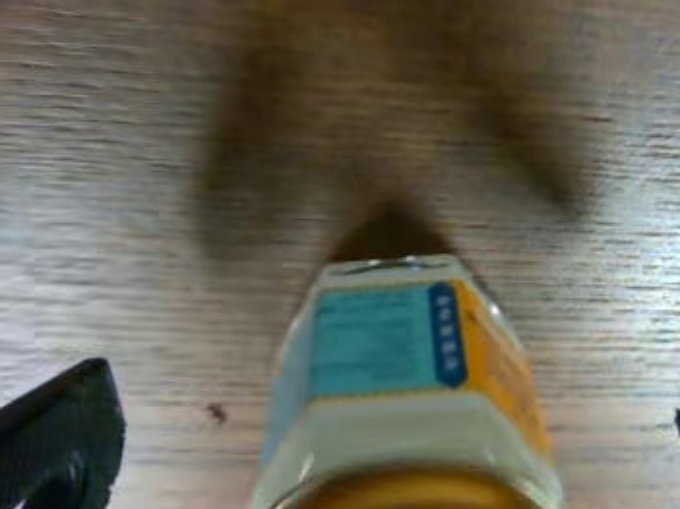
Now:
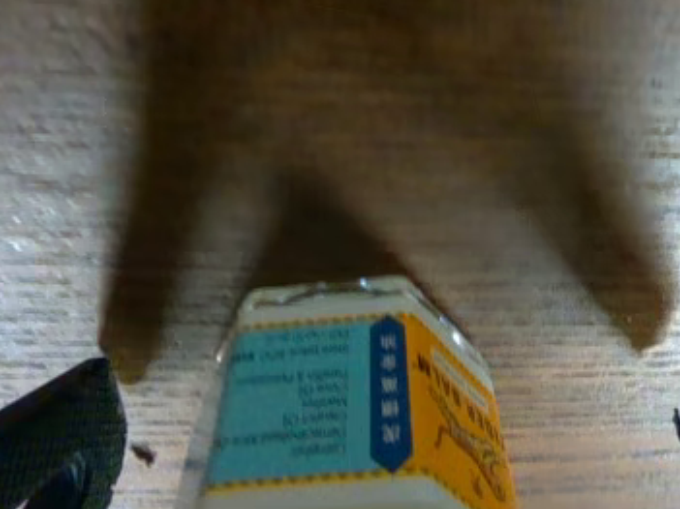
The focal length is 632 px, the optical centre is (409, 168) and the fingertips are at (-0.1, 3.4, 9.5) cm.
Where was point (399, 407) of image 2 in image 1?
[456, 345]
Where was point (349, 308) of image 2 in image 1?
[410, 276]
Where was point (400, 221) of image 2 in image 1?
[450, 207]
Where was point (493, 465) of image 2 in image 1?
[527, 405]
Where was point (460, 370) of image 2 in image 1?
[498, 333]
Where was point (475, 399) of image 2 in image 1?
[511, 355]
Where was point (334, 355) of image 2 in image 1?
[399, 309]
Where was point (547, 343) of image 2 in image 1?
[568, 318]
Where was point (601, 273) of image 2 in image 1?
[614, 256]
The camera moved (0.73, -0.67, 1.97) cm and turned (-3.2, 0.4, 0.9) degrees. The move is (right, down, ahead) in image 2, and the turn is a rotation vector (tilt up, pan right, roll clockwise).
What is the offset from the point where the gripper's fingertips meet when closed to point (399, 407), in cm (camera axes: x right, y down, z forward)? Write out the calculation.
Same point in image 1: (456, 345)
Lens distortion: small
Without the rotation = (456, 345) rotated by (3.2, -0.4, -0.9) degrees = (453, 307)
Parallax in y = 307 - 407 = -100 px
Pixels from centre = 307 - 168 = 139 px
Depth = (focal length * move down - pixels from centre * move ahead) / parallax = (632 * (-0.67) - 139 * 1.97) / (-100) = (-423.44 - 273.83) / (-100) = -697.27 / (-100) = 7.0 cm
Right of the camera = (x - centre x) * depth / focal length = (399 - 409) * 7.0 / 632 = -0.1 cm
Down from the camera = (y - centre y) * depth / focal length = (407 - 168) * 7.0 / 632 = 2.6 cm
Offset = (right, down, depth) - fingertips = (-0.1, 2.6, 7.0) - (-0.1, 3.4, 9.5) = (0.0, -0.8, -2.5) cm
Is that point where the fingertips would close? maybe
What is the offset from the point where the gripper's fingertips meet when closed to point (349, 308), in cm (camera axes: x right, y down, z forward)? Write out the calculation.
Same point in image 1: (410, 276)
Lens distortion: small
Without the rotation = (410, 276) rotated by (3.2, -0.4, -0.9) degrees = (407, 240)
Parallax in y = 240 - 308 = -68 px
Pixels from centre = 240 - 168 = 72 px
Depth = (focal length * move down - pixels from centre * move ahead) / parallax = (632 * (-0.67) - 72 * 1.97) / (-68) = (-423.44 - 141.84) / (-68) = -565.28 / (-68) = 8.3 cm
Right of the camera = (x - centre x) * depth / focal length = (349 - 409) * 8.3 / 632 = -0.8 cm
Down from the camera = (y - centre y) * depth / focal length = (308 - 168) * 8.3 / 632 = 1.8 cm
Offset = (right, down, depth) - fingertips = (-0.8, 1.8, 8.3) - (-0.1, 3.4, 9.5) = (-0.7, -1.6, -1.2) cm
Is that point where the fingertips would close? no
